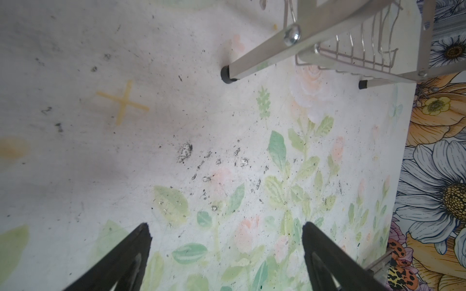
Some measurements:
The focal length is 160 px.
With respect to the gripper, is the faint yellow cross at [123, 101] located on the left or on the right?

Left for the faint yellow cross at [123, 101].

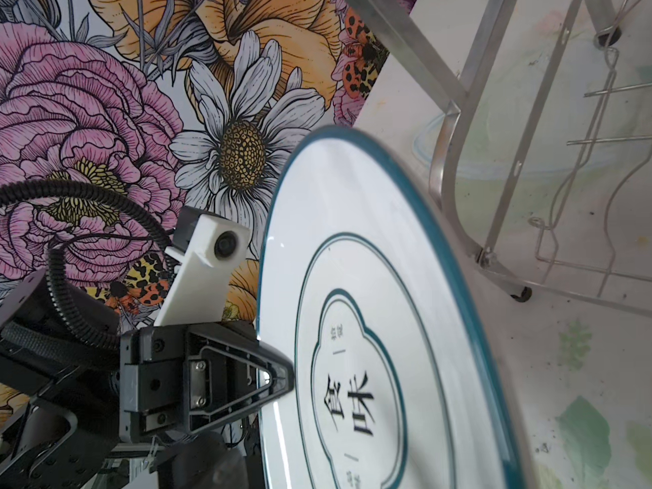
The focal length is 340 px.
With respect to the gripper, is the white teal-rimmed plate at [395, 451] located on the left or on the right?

Right for the white teal-rimmed plate at [395, 451].

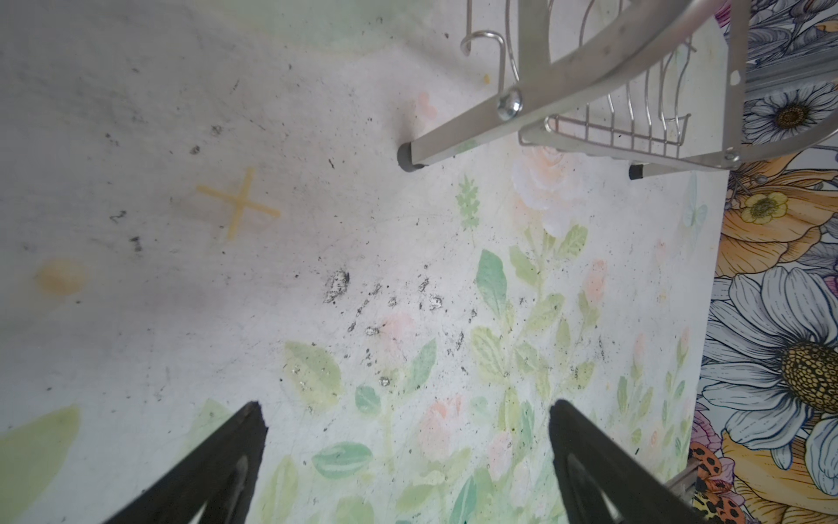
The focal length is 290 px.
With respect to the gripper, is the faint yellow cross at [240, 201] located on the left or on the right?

Left for the faint yellow cross at [240, 201].

